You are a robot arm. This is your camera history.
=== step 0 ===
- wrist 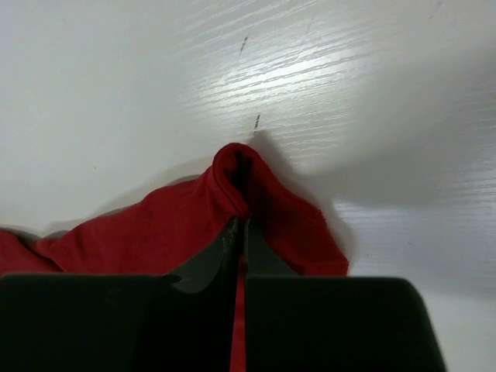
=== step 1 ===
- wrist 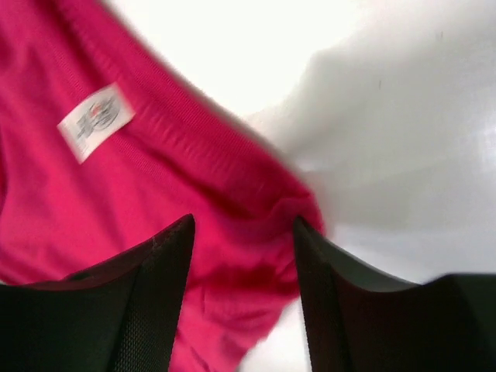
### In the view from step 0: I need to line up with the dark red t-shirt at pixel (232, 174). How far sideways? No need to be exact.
Left 6 mm.

